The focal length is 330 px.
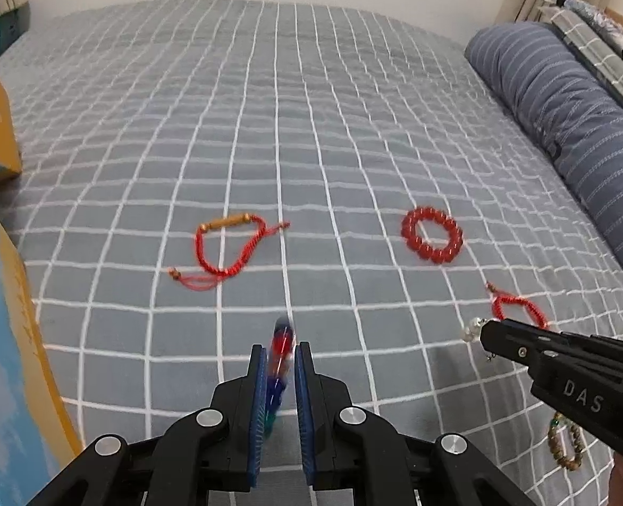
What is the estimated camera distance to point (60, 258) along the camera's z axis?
0.692 ft

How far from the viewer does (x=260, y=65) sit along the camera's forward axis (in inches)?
21.19

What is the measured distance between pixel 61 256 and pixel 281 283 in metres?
0.187

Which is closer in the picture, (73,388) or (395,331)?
(73,388)

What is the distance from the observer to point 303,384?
89mm

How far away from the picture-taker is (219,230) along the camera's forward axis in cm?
26.5

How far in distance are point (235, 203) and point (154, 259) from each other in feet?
0.303

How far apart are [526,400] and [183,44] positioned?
2.722ft

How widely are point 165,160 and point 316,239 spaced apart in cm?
18.5

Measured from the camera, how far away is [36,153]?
29.9cm

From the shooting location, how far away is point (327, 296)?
24.1cm

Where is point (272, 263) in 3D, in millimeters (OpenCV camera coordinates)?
(-30, 8, 253)

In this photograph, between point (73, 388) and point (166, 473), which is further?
point (73, 388)

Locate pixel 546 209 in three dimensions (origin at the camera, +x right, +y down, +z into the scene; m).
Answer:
(0.384, -0.079, 0.429)

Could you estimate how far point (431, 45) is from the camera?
79.6cm

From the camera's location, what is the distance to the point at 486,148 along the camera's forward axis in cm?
51.2

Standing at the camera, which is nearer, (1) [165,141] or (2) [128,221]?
(2) [128,221]
